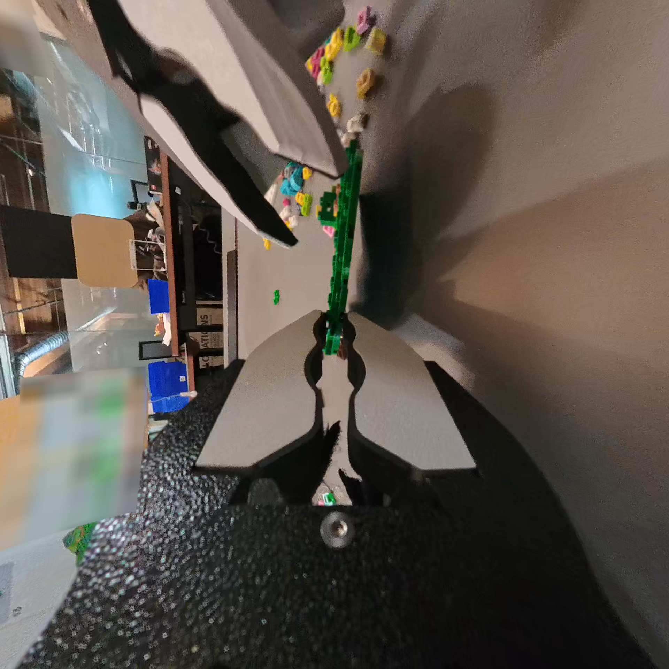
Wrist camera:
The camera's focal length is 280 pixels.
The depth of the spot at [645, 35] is 7 cm.
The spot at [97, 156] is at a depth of 293 cm.
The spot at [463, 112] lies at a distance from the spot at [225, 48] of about 9 cm.
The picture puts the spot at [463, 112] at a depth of 11 cm.
